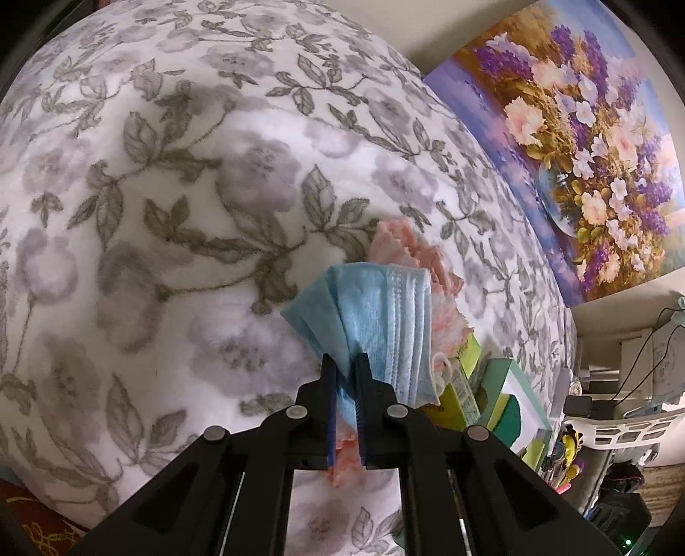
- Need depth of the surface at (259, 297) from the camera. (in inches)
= 6.0
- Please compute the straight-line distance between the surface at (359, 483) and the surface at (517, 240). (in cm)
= 39.2
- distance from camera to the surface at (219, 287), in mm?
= 140
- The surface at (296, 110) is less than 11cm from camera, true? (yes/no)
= no
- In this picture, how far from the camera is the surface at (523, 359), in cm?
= 30.9
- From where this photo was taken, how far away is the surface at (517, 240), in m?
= 0.341
